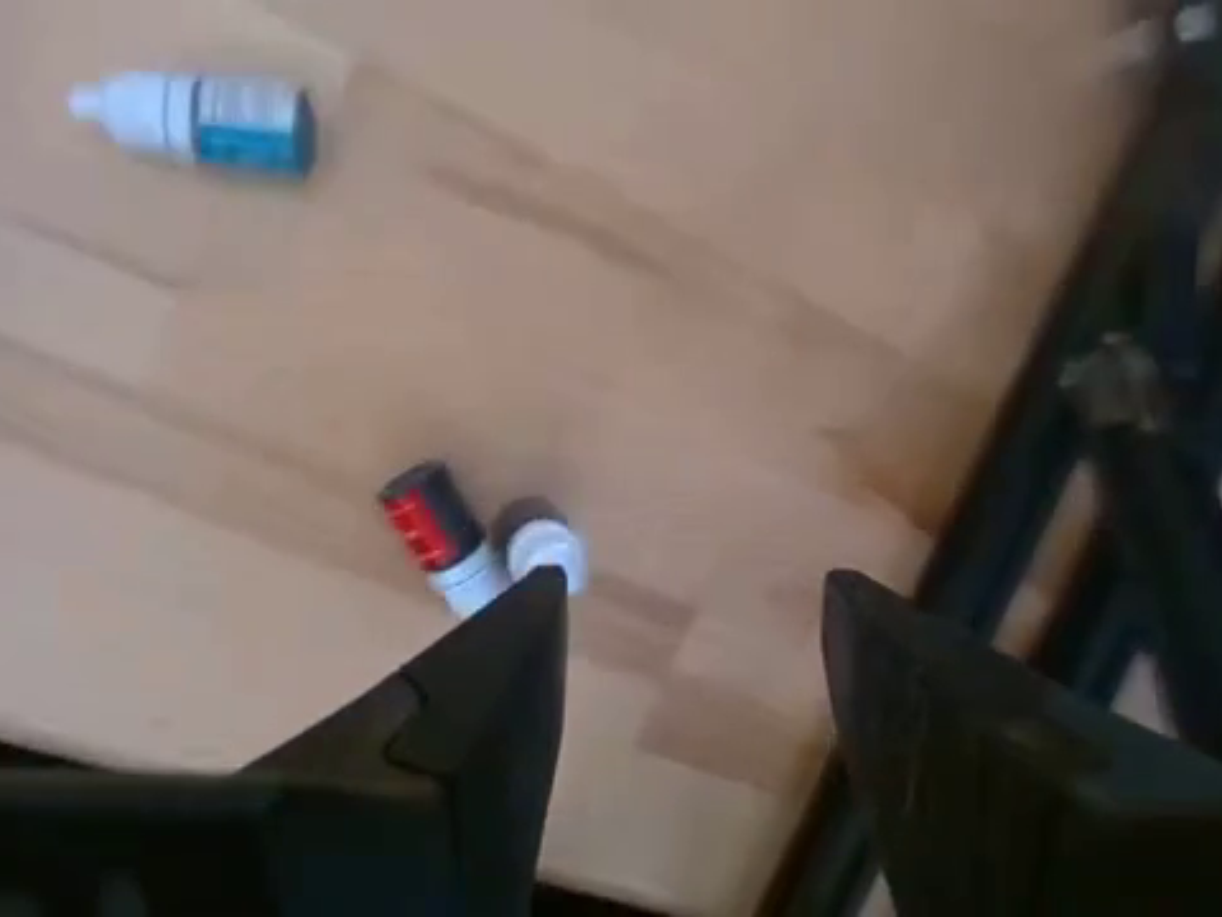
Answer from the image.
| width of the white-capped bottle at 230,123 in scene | 2 centimeters |
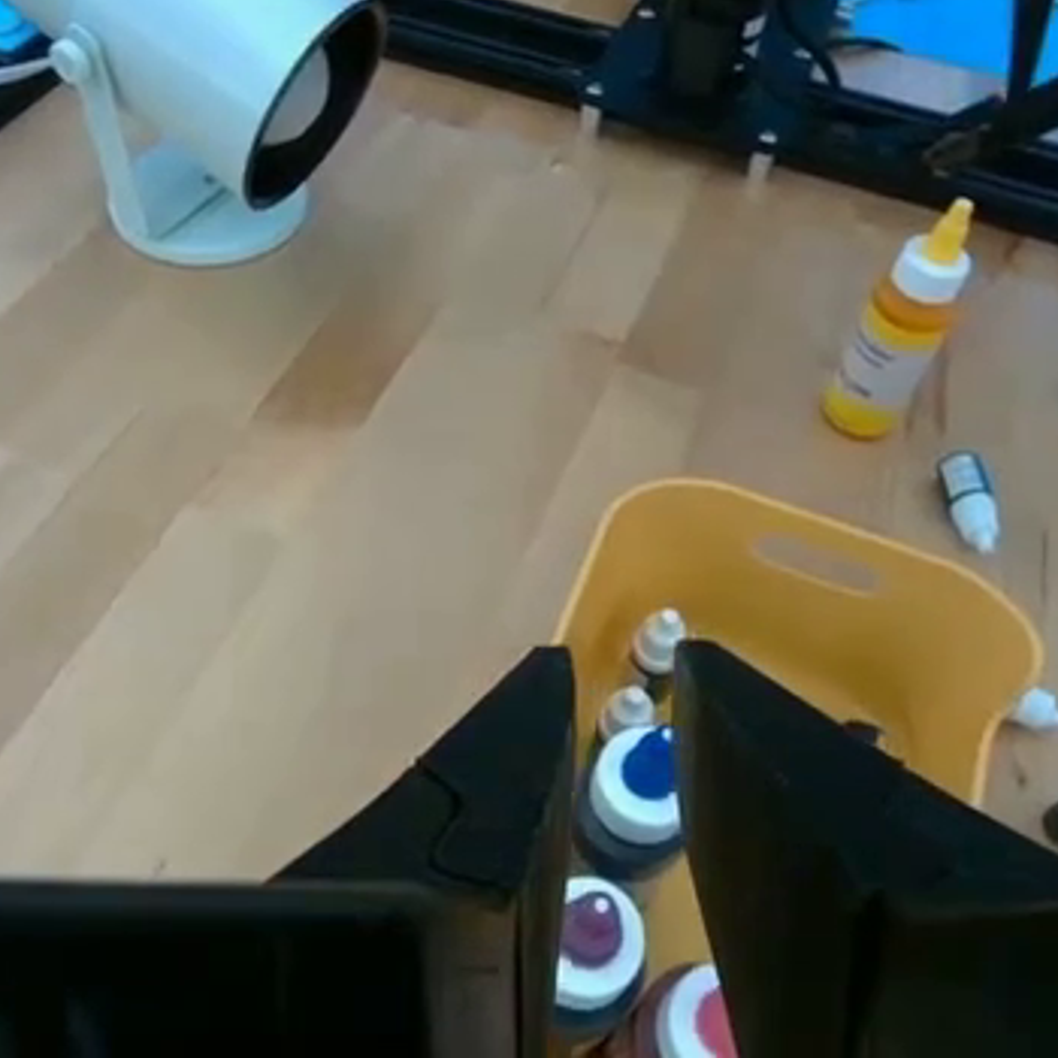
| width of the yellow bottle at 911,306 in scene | 3 centimeters |
